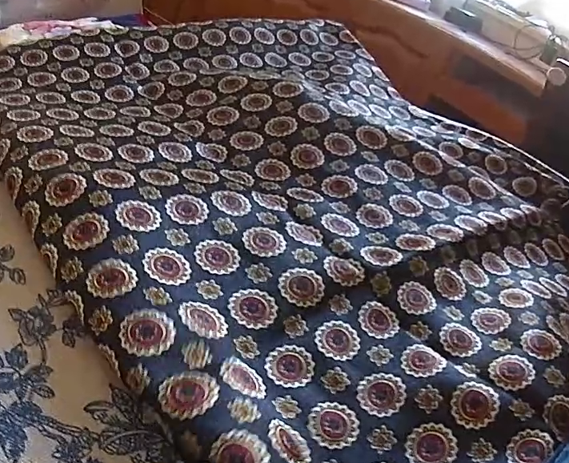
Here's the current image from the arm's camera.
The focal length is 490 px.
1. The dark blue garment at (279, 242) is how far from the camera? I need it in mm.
183 mm.
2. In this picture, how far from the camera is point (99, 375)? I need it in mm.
139 mm.
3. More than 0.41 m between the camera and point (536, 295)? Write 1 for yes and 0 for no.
0
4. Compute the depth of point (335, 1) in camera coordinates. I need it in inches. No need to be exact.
58 in.
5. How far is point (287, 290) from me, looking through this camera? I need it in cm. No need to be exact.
16 cm.
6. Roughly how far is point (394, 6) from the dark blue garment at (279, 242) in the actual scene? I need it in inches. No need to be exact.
56 in.
